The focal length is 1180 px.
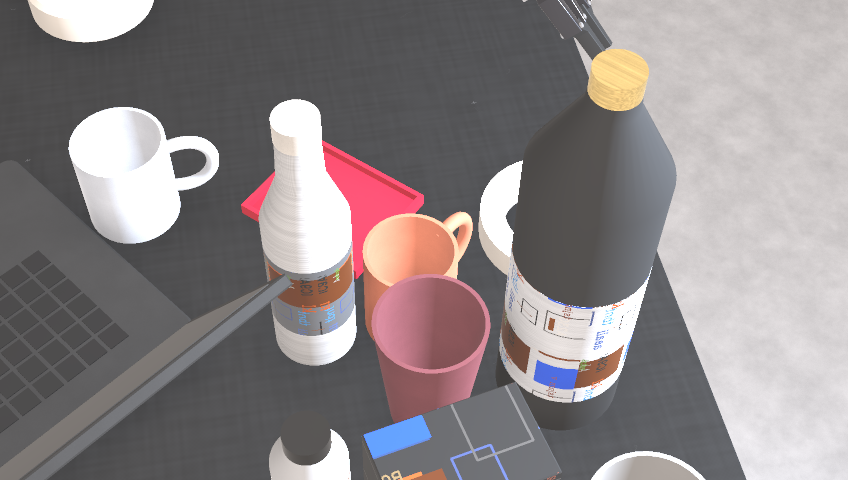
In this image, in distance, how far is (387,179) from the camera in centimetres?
95.9

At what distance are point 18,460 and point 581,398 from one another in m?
0.366

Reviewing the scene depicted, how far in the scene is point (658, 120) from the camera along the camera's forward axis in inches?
90.72

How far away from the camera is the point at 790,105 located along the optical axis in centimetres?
233.6

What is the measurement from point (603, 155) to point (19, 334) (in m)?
0.466

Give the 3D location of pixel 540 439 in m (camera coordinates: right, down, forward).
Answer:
(0.065, 0.112, 0.663)

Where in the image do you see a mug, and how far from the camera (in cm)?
[141, 190], 88.4 cm

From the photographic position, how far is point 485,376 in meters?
0.861

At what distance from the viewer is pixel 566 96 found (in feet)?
3.391

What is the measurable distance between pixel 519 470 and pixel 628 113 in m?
0.203

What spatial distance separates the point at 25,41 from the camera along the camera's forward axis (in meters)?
1.063

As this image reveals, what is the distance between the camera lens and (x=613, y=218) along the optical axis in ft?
2.125

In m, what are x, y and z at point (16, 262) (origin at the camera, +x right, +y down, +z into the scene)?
(-0.310, 0.017, 0.900)

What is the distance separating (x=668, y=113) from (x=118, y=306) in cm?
163.0

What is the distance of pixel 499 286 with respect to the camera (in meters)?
0.909

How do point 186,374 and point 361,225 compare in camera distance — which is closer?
point 186,374

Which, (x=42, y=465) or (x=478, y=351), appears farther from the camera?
(x=478, y=351)

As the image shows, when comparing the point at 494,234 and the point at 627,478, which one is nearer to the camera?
the point at 627,478
